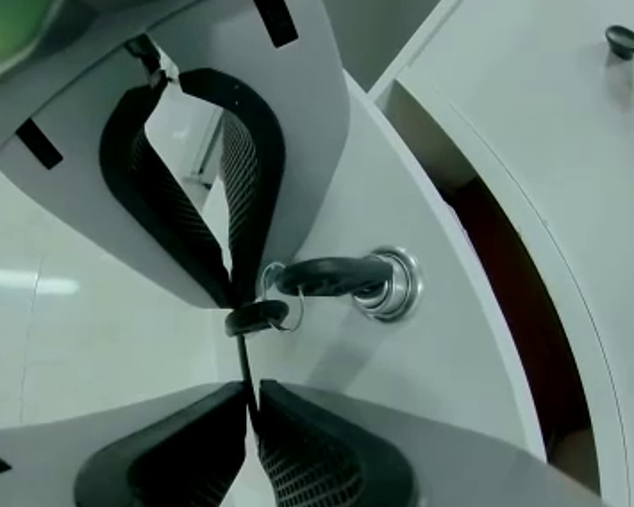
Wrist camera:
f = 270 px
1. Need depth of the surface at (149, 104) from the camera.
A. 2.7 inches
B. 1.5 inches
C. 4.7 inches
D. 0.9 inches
A.
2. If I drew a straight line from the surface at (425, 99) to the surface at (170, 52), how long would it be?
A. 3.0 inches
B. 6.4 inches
B.
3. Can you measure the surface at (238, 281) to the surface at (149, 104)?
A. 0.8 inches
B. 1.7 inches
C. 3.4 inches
C.
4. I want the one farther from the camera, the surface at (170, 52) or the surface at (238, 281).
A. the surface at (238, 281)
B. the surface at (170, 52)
A.
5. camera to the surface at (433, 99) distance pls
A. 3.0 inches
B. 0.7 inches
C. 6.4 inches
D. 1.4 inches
C.
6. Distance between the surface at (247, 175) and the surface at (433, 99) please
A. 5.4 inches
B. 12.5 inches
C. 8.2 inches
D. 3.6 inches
A.
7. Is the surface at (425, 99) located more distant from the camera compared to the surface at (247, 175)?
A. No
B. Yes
B.
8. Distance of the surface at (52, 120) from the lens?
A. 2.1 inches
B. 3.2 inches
A.
